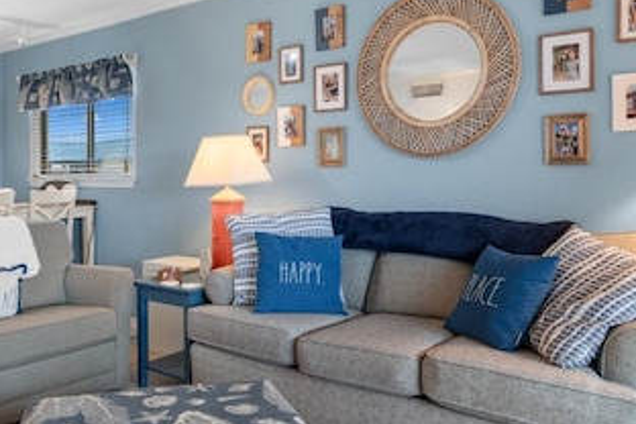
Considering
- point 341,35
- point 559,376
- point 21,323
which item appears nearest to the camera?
point 559,376

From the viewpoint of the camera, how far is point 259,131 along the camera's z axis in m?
3.90

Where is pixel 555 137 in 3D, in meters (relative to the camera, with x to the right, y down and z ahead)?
(1.08, -0.35, 2.94)

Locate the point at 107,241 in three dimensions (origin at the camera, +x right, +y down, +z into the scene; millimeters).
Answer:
(-1714, 231, 4882)

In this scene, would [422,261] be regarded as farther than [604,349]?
Yes

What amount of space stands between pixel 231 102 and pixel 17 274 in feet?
5.72

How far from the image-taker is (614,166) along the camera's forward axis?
9.27 feet

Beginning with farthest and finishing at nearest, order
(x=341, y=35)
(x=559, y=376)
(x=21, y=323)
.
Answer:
(x=341, y=35), (x=21, y=323), (x=559, y=376)

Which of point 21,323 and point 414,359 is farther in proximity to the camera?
point 21,323

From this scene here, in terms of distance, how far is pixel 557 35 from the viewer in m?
2.90

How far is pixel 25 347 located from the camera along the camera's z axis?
2751mm

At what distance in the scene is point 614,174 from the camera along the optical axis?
9.27 feet

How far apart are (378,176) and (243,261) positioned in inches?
36.6

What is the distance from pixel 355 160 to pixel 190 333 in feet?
4.35

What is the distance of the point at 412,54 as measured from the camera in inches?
130

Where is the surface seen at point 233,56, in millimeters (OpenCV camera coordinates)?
(-572, -1046, 4010)

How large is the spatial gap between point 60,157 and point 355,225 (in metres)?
3.25

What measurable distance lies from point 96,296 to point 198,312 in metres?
0.65

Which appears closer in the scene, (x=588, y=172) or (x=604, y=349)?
(x=604, y=349)

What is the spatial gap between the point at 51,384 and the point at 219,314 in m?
0.87

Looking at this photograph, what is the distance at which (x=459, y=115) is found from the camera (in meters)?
3.17

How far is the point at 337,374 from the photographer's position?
2.48 metres

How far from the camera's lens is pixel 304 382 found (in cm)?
261
